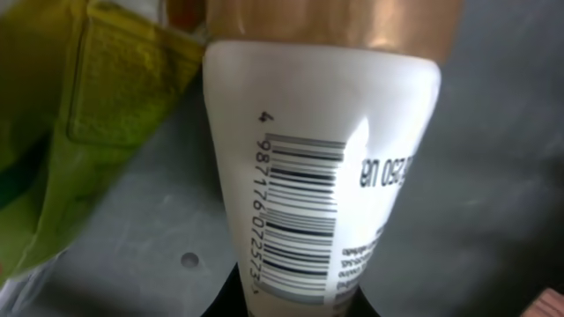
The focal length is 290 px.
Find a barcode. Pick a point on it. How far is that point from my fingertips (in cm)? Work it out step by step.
Where the fingertips would meet: pixel (280, 260), depth ≈ 9.5 cm
Barcode: pixel (298, 215), depth ≈ 6.4 cm
Forward = object depth − fingertip depth = 6.4 − 9.5 = -3.1 cm
Right of the fingertips ≈ 0.4 cm
Down from the fingertips ≈ -2.1 cm
Straight-line distance = √(forward² + right² + down²) = √((-3.1)² + 0.4² + (-2.1)²) = 3.8 cm
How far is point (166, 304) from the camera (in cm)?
11.6
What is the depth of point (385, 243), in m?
0.116
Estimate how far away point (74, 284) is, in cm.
11.0
